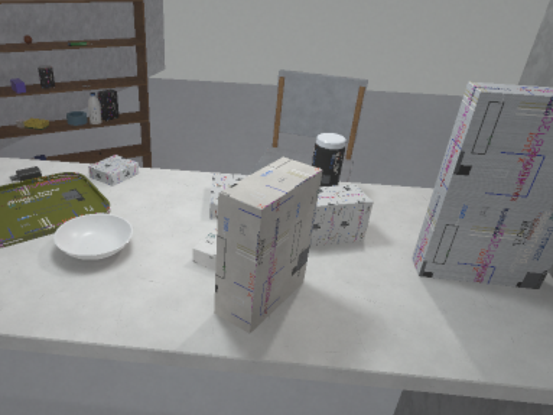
Who's closer to the camera, the bowl @ x=93, y=236 or the point at x=306, y=402?
Answer:
bowl @ x=93, y=236
From the camera's point of view, how much farther is the point at x=296, y=412 than the box @ x=341, y=216 in m?
Answer:
0.735
Compare the depth of the jar @ x=329, y=158 and the point at x=533, y=106; which is closer to the camera?
Answer:
point at x=533, y=106
Is the gap between the camera and the point at x=451, y=158 smaller than 0.3 m? (yes/no)
Answer:
no
Tell me how far into the scene the point at x=478, y=133 sits, measured from the camera. Use m.
Answer:
0.674
